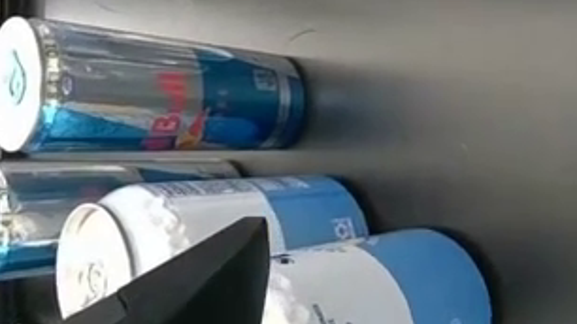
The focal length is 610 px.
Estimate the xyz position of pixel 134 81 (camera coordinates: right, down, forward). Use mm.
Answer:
(-62, -33, 258)

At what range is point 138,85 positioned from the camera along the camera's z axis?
10.19 inches

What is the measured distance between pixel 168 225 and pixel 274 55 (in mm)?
136

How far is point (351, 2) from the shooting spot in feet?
0.98

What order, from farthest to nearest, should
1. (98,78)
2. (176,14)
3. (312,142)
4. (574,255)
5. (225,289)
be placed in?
1. (176,14)
2. (312,142)
3. (98,78)
4. (574,255)
5. (225,289)

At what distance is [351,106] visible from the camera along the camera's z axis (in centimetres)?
30.1

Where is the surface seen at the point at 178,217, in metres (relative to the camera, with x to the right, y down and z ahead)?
(-0.038, 0.020, 0.226)

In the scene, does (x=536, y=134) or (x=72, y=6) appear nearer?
(x=536, y=134)

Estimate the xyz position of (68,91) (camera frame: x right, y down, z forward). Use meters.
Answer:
(-0.082, -0.027, 0.242)

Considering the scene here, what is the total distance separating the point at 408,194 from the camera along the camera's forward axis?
27.7cm

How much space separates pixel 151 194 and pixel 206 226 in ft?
0.08

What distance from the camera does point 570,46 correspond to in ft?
0.71

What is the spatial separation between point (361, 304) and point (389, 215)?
95 mm

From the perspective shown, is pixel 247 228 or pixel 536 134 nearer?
pixel 247 228

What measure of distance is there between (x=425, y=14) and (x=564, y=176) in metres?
0.10

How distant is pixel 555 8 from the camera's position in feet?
0.73

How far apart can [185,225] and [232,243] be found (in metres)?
0.14

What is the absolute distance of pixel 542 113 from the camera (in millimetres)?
228

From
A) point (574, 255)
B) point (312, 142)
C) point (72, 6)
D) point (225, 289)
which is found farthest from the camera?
point (72, 6)

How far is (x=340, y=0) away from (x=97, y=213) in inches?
6.14

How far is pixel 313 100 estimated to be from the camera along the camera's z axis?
32.1cm

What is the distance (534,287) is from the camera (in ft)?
0.76

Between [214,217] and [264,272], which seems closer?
[264,272]
